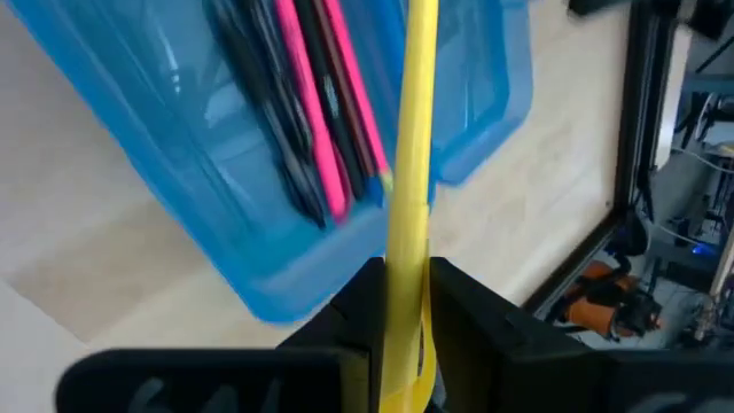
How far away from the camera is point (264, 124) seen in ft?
0.65

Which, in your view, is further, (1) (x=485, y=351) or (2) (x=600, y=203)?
(2) (x=600, y=203)

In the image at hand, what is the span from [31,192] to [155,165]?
0.05 meters

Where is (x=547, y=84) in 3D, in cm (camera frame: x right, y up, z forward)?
(16.5, 11.5, 34.1)

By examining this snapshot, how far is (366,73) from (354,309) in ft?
0.58

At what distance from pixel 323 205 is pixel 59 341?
14.7 cm

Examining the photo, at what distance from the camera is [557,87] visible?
0.35 metres

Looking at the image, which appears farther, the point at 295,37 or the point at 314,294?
the point at 314,294

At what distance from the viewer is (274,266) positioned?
0.743 feet

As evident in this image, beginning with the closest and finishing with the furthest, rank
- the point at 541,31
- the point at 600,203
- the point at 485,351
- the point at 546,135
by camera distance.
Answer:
the point at 485,351
the point at 541,31
the point at 546,135
the point at 600,203

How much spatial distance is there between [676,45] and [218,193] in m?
0.54

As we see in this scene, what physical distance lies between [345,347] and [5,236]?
17.5 centimetres

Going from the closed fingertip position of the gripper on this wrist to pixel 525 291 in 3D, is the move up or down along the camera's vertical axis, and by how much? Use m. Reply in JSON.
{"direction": "down", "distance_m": 0.084}

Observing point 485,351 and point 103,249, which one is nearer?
point 485,351

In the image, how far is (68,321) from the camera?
17.6 centimetres

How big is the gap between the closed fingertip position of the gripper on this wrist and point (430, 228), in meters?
0.20

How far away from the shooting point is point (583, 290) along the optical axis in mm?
2308

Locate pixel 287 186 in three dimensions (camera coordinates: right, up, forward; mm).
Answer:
(-47, 13, 216)

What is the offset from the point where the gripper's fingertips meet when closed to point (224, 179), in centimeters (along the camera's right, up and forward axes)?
(-8.7, 3.4, 8.6)

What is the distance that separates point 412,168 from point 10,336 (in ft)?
0.65

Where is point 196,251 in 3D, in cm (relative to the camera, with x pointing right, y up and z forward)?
(-9.3, -2.4, 20.0)

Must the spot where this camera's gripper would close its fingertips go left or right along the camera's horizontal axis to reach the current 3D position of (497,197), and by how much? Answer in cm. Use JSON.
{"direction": "right", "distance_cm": 11.1}

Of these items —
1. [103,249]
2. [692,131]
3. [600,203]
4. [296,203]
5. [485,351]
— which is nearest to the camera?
[485,351]

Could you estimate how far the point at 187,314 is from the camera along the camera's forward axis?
20.9 centimetres

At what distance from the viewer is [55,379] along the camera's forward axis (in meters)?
0.18

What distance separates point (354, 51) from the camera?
209 mm

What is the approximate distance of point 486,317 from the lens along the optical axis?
0.221ft
